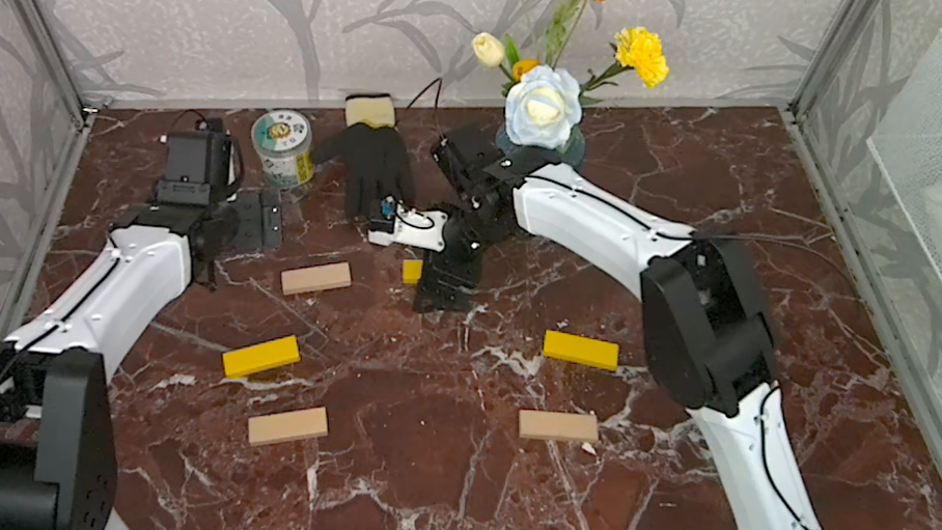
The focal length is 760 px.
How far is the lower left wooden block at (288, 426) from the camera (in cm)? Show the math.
True span ~ 9.2 cm
Edge pixels: (249, 431), (328, 420)
Span in pixels = sqrt((328 - 249)**2 + (431 - 420)**2) = 80 px
Depth = focal length * true span / span in pixels = 760 * 9.2 / 80 = 87.4 cm
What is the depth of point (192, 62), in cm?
121.0
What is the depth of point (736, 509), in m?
0.659
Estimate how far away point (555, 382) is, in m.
0.938
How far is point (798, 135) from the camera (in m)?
1.233
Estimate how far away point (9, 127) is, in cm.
109.1
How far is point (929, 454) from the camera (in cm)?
88.7
